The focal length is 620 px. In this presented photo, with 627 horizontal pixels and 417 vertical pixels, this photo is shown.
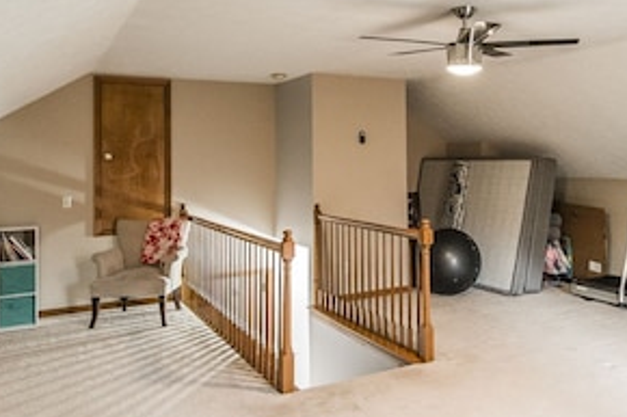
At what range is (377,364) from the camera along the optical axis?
491cm

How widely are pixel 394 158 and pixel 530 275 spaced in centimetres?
186

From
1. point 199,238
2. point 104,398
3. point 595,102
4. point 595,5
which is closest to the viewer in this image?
point 595,5

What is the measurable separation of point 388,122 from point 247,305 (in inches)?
101

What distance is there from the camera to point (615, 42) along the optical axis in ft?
14.1

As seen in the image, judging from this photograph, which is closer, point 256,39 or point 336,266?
point 256,39

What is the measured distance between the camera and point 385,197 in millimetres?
6418

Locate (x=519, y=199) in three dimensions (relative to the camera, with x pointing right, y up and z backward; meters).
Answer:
(2.20, 0.10, -6.28)

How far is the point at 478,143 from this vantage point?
24.5 feet

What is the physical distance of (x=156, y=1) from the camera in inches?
137

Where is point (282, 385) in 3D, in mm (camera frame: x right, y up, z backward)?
(-156, -1070, -3988)

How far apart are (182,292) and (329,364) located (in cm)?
167

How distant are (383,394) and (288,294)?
2.75 ft

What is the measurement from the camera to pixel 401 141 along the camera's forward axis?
6.47m

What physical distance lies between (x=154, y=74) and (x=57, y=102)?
0.89m

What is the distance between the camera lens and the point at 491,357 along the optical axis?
438 cm

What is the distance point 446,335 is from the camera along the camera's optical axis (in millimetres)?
4944

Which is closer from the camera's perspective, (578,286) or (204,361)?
(204,361)

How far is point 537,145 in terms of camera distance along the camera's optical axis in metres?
6.58

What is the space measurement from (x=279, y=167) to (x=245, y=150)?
0.41m

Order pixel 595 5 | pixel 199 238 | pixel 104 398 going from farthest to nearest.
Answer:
pixel 199 238, pixel 104 398, pixel 595 5

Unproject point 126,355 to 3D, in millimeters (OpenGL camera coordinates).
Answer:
(-1315, -1045, -4903)

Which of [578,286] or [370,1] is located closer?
[370,1]
